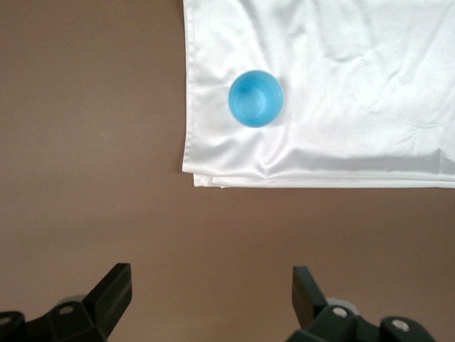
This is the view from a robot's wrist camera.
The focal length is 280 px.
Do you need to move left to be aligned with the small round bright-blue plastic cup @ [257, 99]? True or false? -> False
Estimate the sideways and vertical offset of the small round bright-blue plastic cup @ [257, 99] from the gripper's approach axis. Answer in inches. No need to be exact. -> Shift 2 in right and 6 in up.
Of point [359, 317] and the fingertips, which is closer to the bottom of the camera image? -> Point [359, 317] is nearer the bottom of the camera image than the fingertips.
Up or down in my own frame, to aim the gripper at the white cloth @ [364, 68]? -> Shift up.
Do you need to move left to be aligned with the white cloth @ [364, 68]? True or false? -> False
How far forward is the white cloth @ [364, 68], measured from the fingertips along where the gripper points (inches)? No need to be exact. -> Approximately 12 in.
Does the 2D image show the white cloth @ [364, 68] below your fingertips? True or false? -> False.
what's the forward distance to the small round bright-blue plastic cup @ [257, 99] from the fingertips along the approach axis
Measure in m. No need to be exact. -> 0.30 m ahead.
